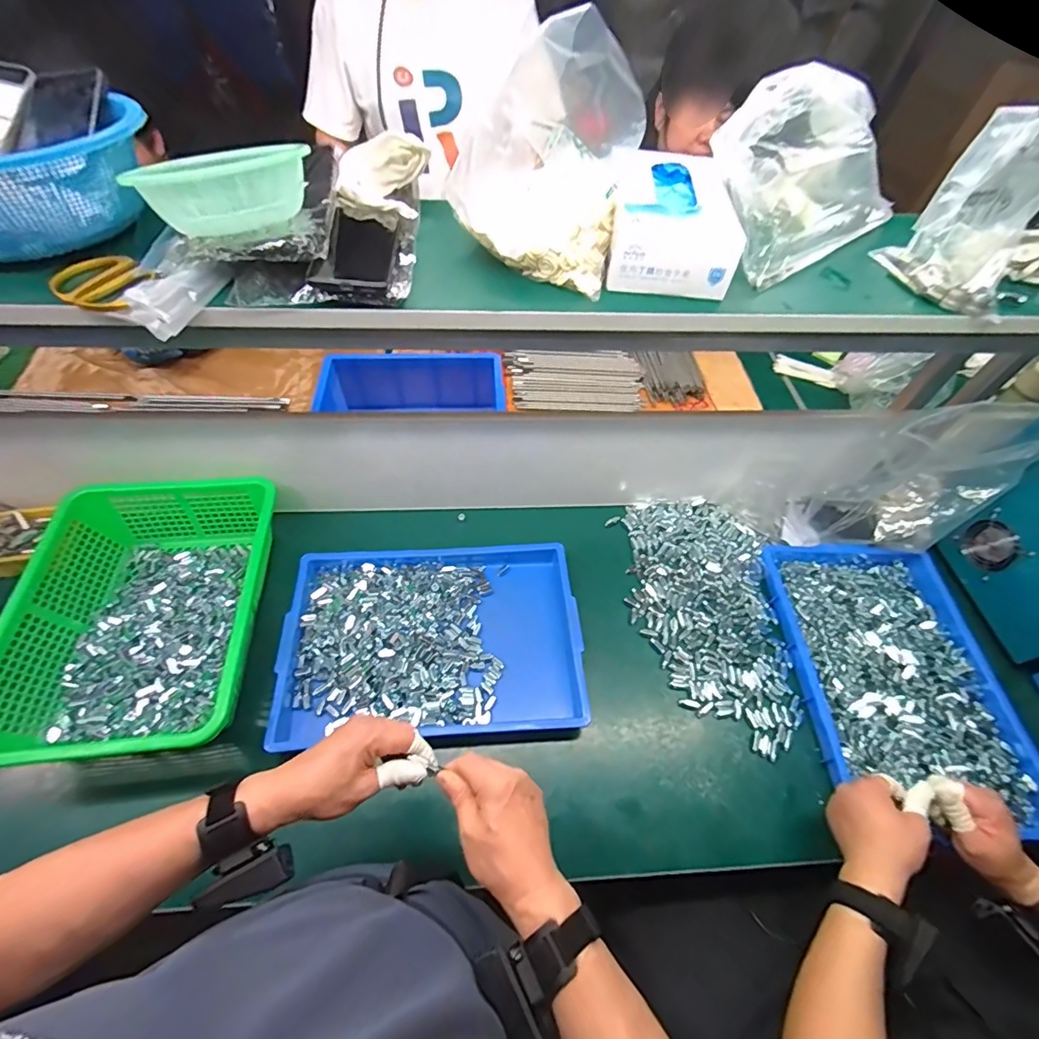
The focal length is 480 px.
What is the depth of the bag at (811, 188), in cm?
55.7
